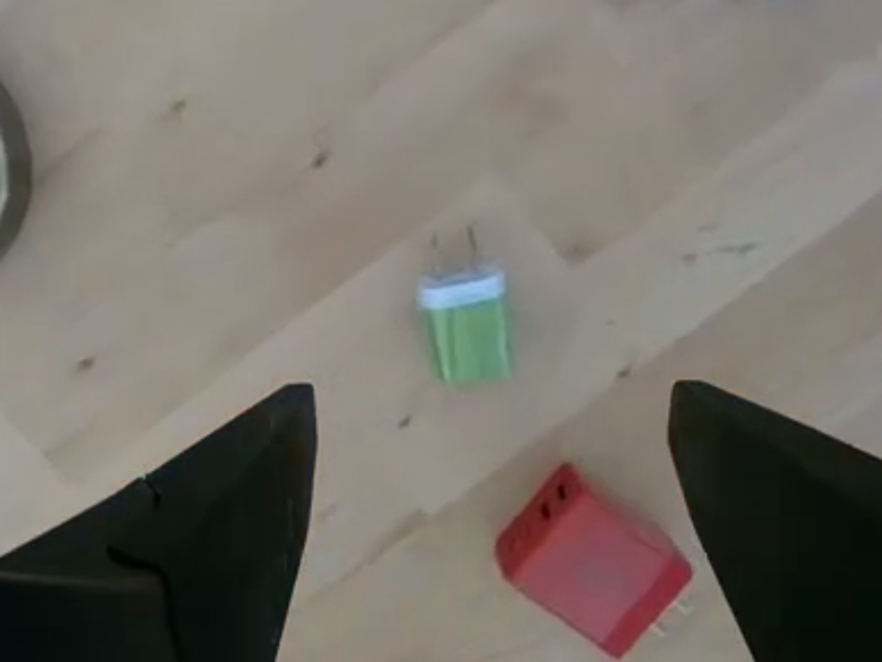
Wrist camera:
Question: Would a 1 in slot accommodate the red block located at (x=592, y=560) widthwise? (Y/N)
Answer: N

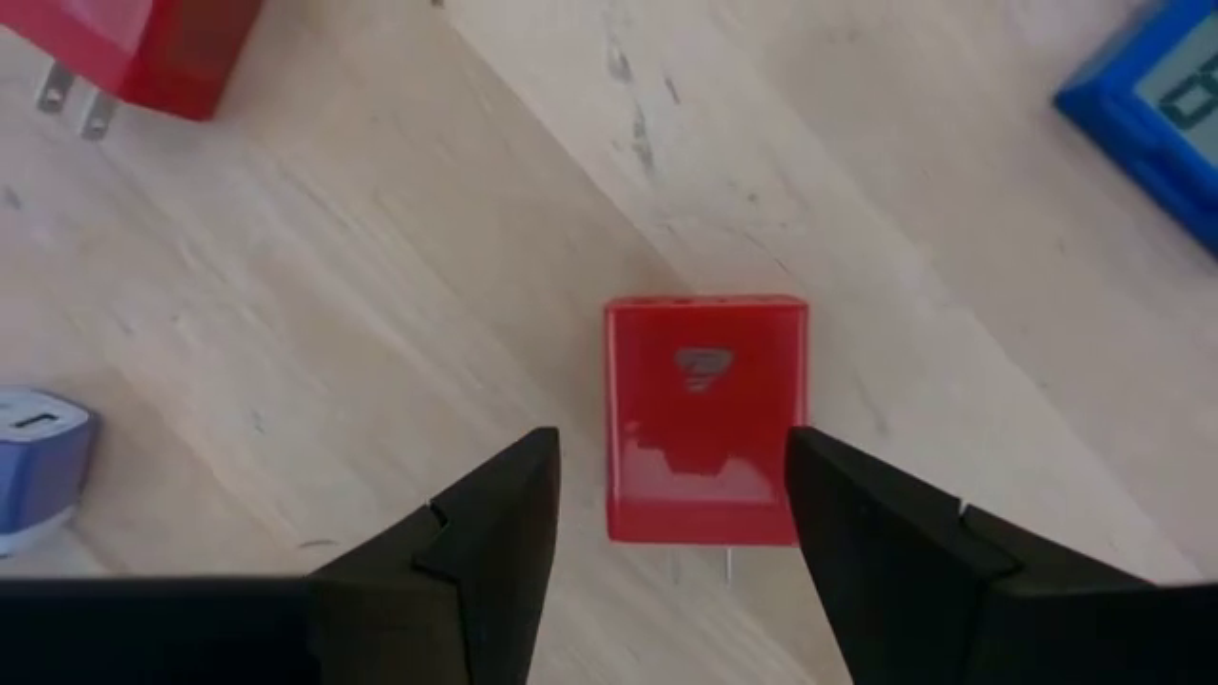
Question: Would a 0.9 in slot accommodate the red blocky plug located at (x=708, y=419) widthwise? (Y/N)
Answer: N

